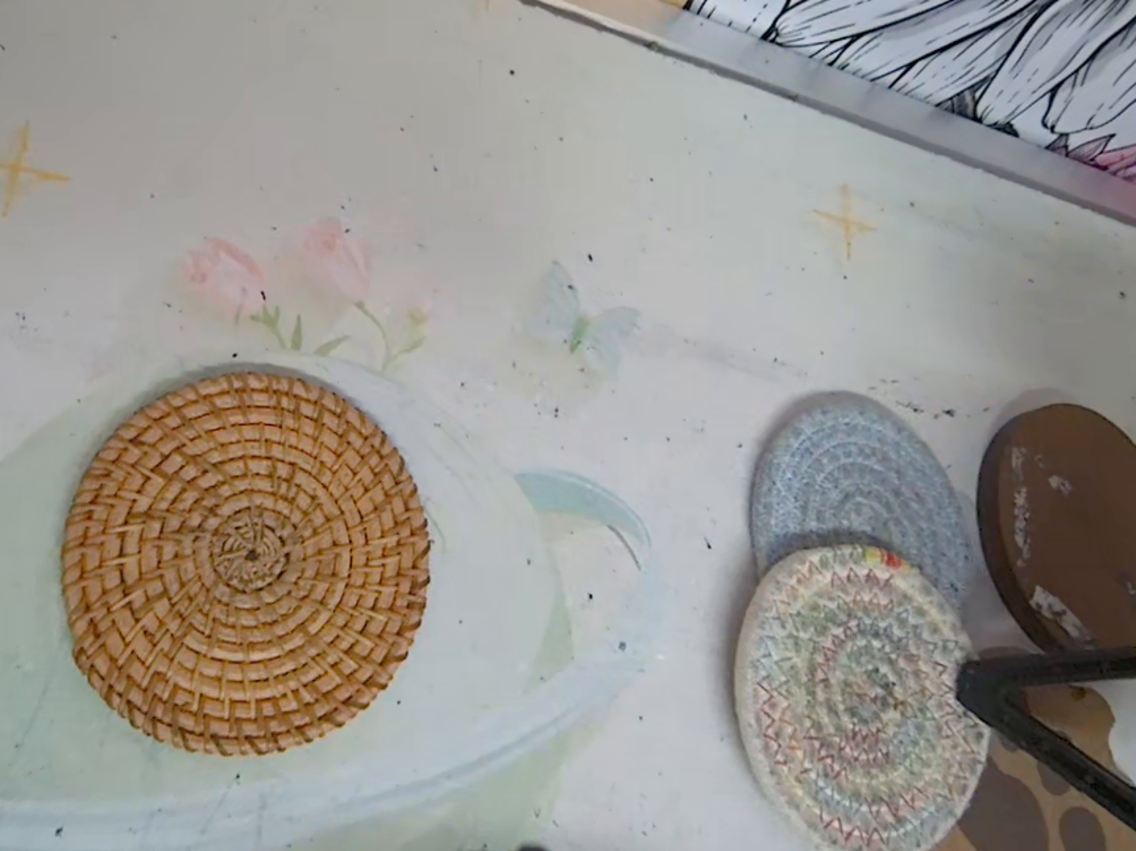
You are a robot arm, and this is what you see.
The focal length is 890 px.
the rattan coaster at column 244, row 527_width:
4.1 in
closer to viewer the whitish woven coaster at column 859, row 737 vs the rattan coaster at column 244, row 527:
The rattan coaster
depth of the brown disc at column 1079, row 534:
15.2 in
